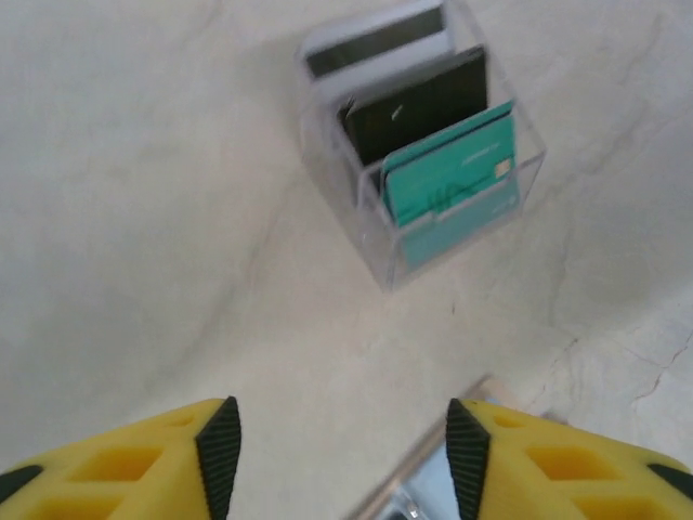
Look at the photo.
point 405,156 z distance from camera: 20.6 cm
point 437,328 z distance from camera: 23.6 cm
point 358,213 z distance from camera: 23.0 cm
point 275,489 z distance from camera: 20.0 cm
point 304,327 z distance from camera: 22.5 cm
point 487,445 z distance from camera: 7.0 cm
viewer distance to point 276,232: 23.9 cm
